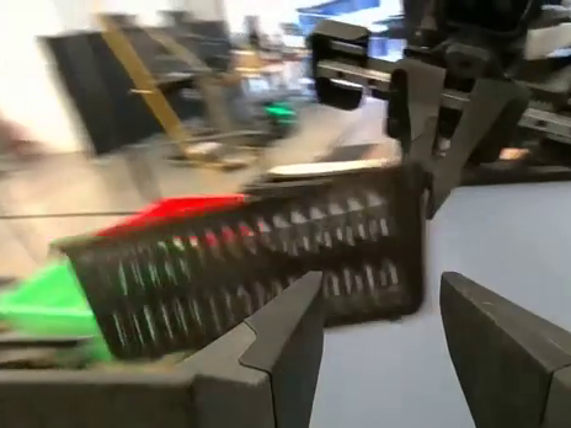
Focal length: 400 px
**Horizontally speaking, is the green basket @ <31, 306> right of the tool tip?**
Nope

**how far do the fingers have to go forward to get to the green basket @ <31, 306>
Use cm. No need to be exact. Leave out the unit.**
23

